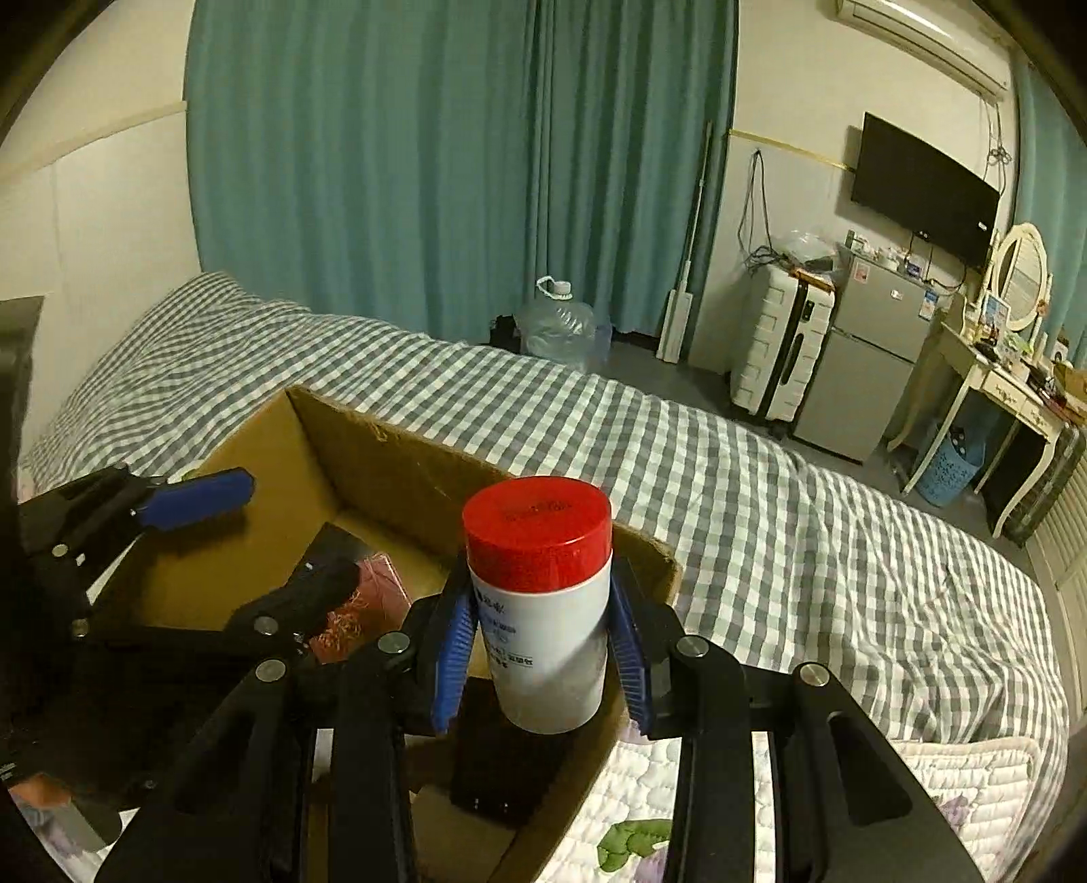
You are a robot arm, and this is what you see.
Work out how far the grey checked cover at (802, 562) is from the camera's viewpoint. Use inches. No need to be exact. roughly 10 in
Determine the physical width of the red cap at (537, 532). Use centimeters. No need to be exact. roughly 3 cm
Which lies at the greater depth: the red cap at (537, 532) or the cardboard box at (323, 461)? the cardboard box
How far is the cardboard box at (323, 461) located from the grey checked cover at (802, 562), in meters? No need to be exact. roughly 0.33 m
